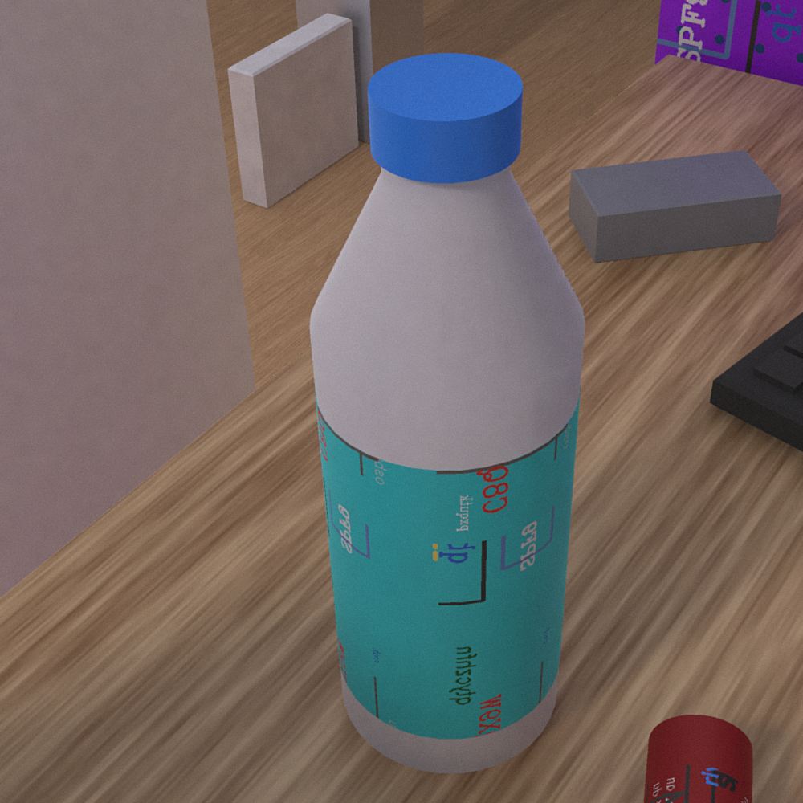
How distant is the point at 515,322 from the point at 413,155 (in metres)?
0.04

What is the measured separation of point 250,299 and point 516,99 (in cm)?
178.6

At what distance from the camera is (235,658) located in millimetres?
370

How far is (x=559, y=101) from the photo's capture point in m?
2.51

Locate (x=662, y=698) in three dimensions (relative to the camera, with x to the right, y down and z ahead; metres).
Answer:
(0.072, 0.082, 0.355)

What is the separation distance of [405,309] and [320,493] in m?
0.18

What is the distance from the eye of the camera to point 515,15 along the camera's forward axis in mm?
2845

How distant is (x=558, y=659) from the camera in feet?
1.12

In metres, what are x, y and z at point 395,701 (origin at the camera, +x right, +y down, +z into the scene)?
(-0.002, 0.076, 0.325)

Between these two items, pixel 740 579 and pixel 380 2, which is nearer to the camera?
pixel 740 579

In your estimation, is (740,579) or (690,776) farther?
(740,579)

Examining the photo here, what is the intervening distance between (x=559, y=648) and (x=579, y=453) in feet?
0.36

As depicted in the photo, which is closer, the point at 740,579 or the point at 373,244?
the point at 373,244

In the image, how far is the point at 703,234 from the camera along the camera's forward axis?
1.727 ft

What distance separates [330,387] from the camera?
274 millimetres

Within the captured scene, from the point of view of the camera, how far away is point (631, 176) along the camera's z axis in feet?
1.75

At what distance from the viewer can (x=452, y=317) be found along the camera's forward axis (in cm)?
25.5

